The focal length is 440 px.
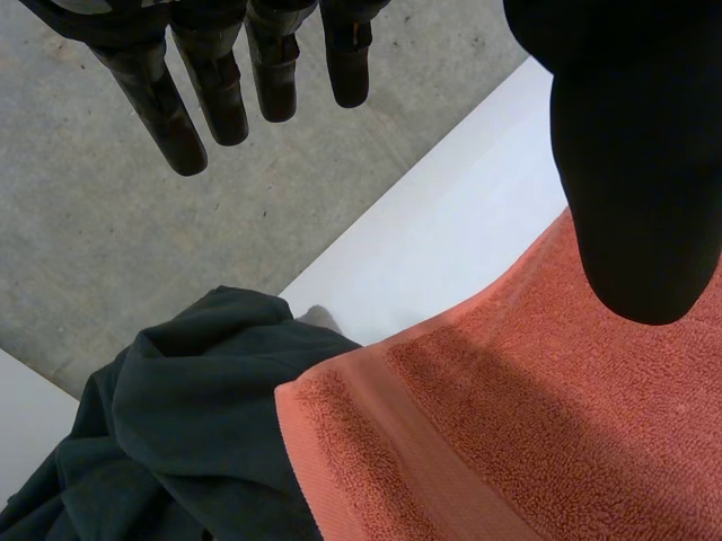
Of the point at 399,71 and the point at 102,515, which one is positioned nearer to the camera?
the point at 102,515

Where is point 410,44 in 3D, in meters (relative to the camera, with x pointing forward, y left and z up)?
(0.649, -0.071, 0.339)

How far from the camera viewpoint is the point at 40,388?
57.0 centimetres

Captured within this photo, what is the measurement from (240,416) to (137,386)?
66mm

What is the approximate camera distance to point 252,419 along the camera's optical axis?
0.236 meters

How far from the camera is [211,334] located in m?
0.326

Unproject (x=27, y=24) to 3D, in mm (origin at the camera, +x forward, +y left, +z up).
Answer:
(502, 382, 286)

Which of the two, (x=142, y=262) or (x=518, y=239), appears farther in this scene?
(x=142, y=262)

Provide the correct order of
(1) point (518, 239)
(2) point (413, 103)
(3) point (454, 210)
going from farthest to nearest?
(2) point (413, 103) > (3) point (454, 210) > (1) point (518, 239)

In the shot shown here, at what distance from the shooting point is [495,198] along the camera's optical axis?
0.421 m

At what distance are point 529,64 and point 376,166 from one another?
0.286m

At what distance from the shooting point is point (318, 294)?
0.546 m

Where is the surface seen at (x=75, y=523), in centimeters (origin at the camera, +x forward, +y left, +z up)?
(26.8, 17.5, -15.2)

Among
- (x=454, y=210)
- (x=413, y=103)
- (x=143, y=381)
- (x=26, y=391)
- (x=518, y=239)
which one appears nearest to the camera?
(x=143, y=381)

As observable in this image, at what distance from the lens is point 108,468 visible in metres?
0.301

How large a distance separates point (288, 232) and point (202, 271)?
0.434ft

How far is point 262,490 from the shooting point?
0.227 m

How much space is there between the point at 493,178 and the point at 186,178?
39.5cm

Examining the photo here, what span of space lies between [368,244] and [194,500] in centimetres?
37.9

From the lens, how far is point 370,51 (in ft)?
2.078

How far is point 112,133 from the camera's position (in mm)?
552

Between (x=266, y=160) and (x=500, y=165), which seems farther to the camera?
(x=266, y=160)

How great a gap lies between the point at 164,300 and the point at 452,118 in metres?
0.511
